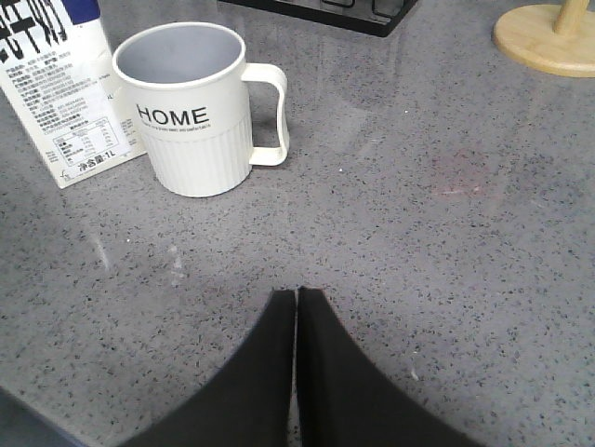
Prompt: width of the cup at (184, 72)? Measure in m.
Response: It's about 0.100 m across.

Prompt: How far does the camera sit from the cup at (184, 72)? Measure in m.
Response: 0.344 m, roughly.

